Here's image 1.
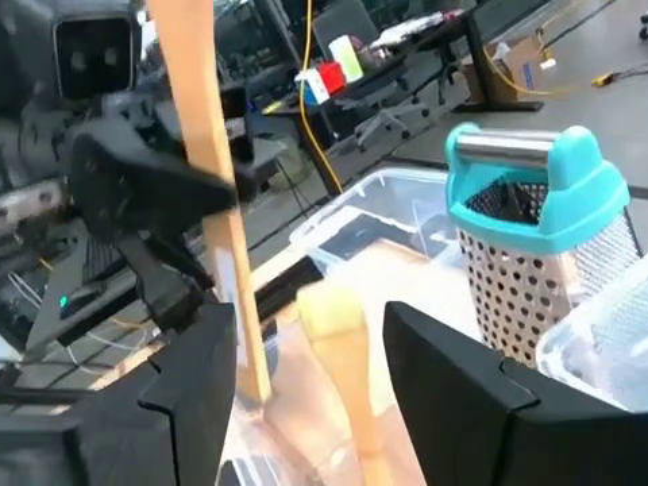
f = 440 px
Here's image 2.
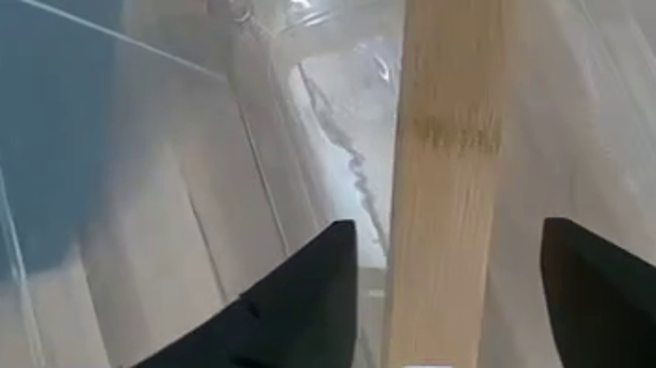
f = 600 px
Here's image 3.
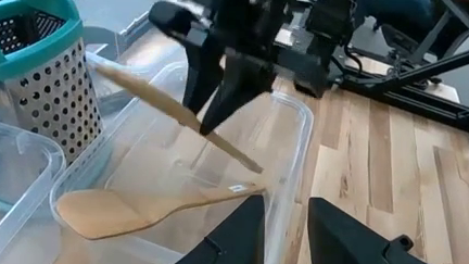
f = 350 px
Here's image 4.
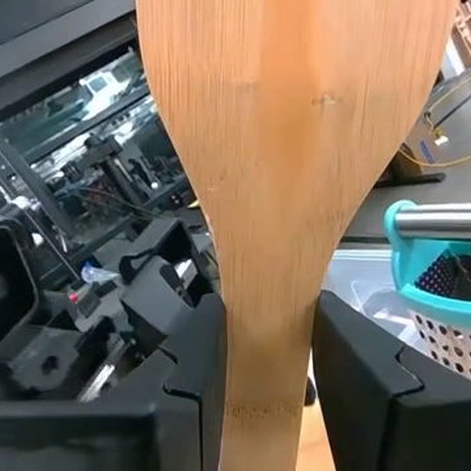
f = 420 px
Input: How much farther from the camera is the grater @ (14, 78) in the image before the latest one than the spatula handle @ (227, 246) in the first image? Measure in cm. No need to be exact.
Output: 9
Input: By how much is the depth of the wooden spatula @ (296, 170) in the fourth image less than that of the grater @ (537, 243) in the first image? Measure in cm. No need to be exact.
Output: 20
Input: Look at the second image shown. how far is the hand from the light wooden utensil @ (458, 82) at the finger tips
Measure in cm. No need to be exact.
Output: 3
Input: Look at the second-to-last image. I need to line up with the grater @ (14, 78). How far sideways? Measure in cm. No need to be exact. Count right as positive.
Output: -22
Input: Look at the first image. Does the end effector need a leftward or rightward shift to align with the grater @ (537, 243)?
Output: right
